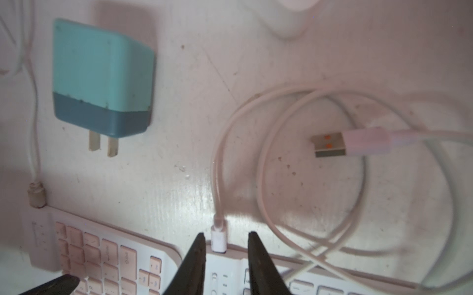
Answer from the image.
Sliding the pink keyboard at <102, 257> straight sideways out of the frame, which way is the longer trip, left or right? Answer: right
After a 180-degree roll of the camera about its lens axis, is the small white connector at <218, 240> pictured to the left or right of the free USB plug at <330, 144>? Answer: right
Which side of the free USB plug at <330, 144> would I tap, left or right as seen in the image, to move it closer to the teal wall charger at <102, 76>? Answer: right
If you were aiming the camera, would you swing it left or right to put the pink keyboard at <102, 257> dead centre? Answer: left
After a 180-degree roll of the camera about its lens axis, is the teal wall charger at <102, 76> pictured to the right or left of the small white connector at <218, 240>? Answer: right
